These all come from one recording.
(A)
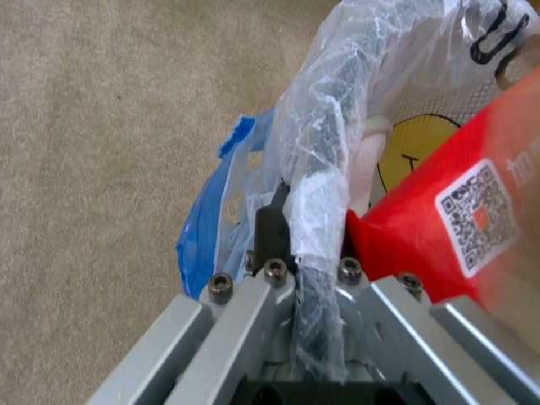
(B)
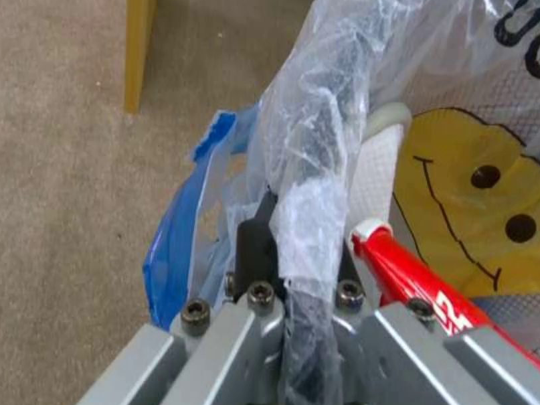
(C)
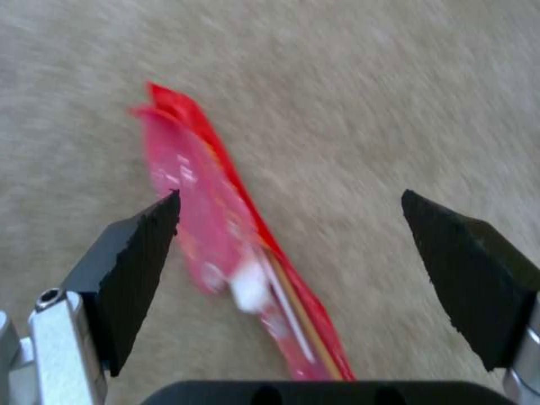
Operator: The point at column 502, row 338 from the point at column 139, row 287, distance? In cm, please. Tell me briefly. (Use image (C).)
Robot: Around 10.8 centimetres, point to point.
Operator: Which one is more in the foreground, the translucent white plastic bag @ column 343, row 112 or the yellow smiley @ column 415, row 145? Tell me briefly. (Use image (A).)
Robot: The translucent white plastic bag is the nearer one.
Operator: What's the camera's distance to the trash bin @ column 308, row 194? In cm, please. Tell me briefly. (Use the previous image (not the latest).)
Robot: Somewhere near 10.5 centimetres.
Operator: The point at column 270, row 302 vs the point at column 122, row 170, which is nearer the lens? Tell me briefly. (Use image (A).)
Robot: Closer: the point at column 270, row 302
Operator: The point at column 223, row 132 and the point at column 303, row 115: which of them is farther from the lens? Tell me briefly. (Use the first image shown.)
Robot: My answer is the point at column 223, row 132.
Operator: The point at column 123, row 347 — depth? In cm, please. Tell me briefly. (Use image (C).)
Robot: That's 7.9 centimetres.
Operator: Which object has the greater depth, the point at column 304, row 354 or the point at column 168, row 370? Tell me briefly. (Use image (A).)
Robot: I think the point at column 304, row 354.
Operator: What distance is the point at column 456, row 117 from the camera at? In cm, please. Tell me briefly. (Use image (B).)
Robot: It's roughly 19.4 centimetres from the lens.
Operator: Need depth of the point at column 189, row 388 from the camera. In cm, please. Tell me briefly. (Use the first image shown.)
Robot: Estimated at 6.2 centimetres.
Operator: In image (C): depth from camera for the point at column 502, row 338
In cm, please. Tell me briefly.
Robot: 7.4 centimetres from the camera.
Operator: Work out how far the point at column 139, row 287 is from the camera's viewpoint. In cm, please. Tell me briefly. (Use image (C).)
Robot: I'd say 9.0 centimetres.
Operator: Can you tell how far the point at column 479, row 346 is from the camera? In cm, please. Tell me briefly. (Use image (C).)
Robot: Estimated at 8.2 centimetres.
